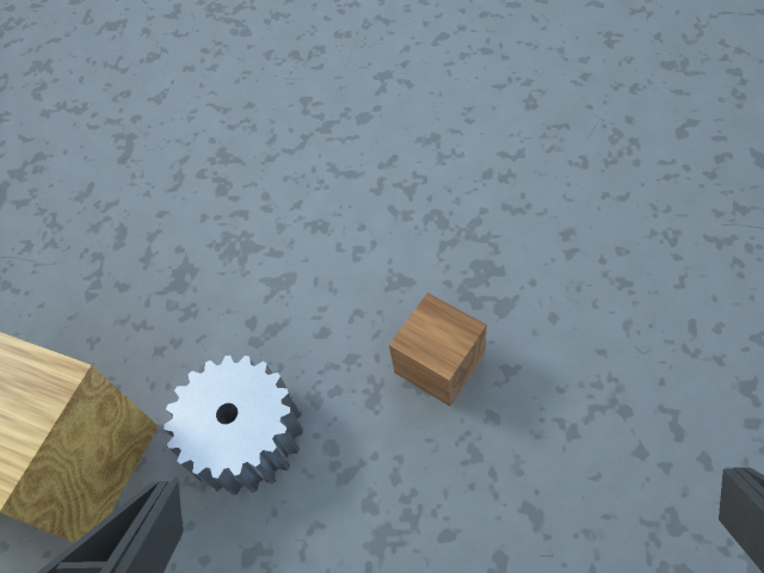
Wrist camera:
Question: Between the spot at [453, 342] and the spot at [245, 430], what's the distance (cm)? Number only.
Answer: 8.0

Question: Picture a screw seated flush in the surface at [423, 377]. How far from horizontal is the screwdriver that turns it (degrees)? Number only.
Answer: 0

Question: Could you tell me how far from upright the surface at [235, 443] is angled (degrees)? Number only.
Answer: 90

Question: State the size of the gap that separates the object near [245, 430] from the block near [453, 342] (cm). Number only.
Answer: 4.0

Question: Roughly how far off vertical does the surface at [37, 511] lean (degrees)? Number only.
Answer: 0

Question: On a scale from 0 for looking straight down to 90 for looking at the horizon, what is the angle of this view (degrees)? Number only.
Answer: 31

